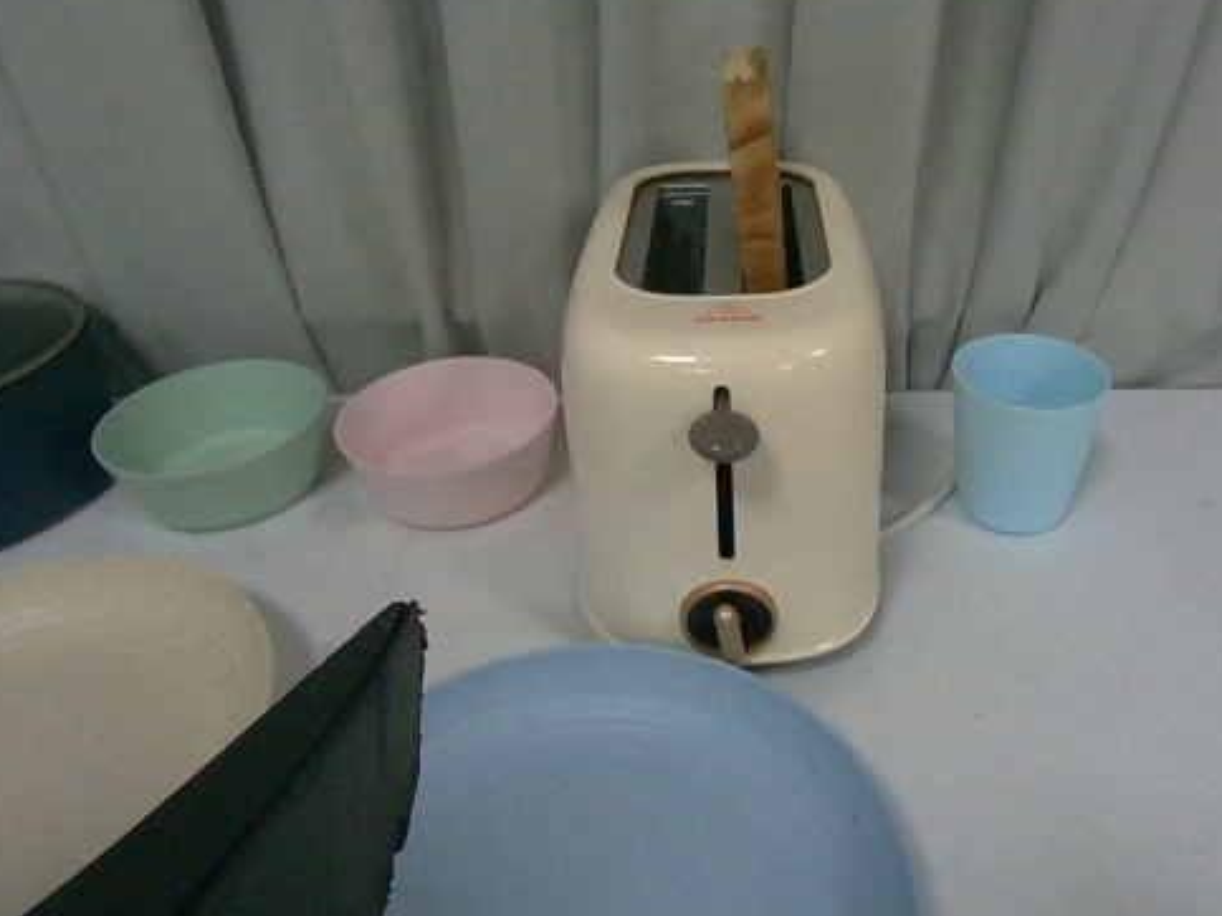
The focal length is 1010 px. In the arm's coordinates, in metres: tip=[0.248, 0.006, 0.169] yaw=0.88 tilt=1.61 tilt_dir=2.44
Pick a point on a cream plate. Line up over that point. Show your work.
Cream plate: pixel (54, 735)
Where the gripper would land: below the image
Gap right in the image ≈ -0.286 m
Gap up in the image ≈ 0.218 m
Image right, in the arm's axes = (cos(yaw), sin(yaw)) = (cos(0.88), sin(0.88)) = (0.637, 0.771)
Image up, in the arm's axes = (-sin(yaw), cos(yaw)) = (-0.771, 0.637)
Move = gap right * image right + gap up * image up = -0.286 * (0.637, 0.771) + 0.218 * (-0.771, 0.637) = (-0.350, -0.082) m
Goal = tip + move = (0.248, 0.006) + (-0.350, -0.082) = (-0.102, -0.076) m
Length of the move = sqrt((-0.350)^2 + (-0.082)^2) = 0.359 m
Lined up before moving (within 0.02 m)? 0.359 >= 0.02, so no
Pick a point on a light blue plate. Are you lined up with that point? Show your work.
Light blue plate: pixel (638, 828)
Where the gripper would land: below the image
Gap right in the image ≈ -0.042 m
Gap up in the image ≈ 0.168 m
Image right, in the arm's axes = (cos(yaw), sin(yaw)) = (cos(0.88), sin(0.88)) = (0.637, 0.771)
Image up, in the arm's axes = (-sin(yaw), cos(yaw)) = (-0.771, 0.637)
Move = gap right * image right + gap up * image up = -0.042 * (0.637, 0.771) + 0.168 * (-0.771, 0.637) = (-0.156, 0.075) m
Goal = tip + move = (0.248, 0.006) + (-0.156, 0.075) = (0.092, 0.081) m
Length of the move = sqrt((-0.156)^2 + 0.075^2) = 0.173 m
Lined up (within 0.02 m)? 0.173 >= 0.02, so no
